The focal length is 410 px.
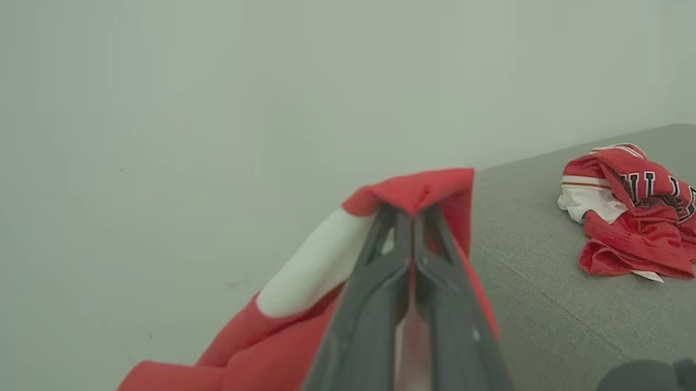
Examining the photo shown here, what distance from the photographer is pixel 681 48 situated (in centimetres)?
96.5

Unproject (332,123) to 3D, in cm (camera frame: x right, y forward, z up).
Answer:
(-2.1, 62.6, 11.1)

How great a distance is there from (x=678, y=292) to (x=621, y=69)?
0.724m

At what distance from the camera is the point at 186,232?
0.588 m

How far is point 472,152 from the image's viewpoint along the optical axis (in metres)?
0.797

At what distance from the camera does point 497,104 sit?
77.5 centimetres

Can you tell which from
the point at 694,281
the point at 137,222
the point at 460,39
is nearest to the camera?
the point at 694,281

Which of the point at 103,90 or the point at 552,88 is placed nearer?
the point at 103,90

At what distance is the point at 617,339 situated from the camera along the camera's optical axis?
398mm

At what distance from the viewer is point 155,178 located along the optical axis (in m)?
0.541

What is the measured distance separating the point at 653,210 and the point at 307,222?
503mm

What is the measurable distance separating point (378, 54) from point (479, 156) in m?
0.329

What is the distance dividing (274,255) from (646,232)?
539 millimetres

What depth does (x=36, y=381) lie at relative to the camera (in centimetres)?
56.7

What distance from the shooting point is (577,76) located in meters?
0.857

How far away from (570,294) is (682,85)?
0.999m

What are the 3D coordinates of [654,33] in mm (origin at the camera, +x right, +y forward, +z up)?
(774, 910, 413)

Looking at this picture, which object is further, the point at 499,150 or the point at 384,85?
the point at 499,150

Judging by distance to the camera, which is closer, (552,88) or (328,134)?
(328,134)

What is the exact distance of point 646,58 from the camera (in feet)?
3.092

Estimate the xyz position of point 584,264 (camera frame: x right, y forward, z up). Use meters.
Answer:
(0.291, 0.466, -0.086)

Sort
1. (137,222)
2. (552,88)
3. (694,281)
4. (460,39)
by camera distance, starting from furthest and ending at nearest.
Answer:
(552,88)
(460,39)
(137,222)
(694,281)

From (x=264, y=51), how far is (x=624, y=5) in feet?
2.689
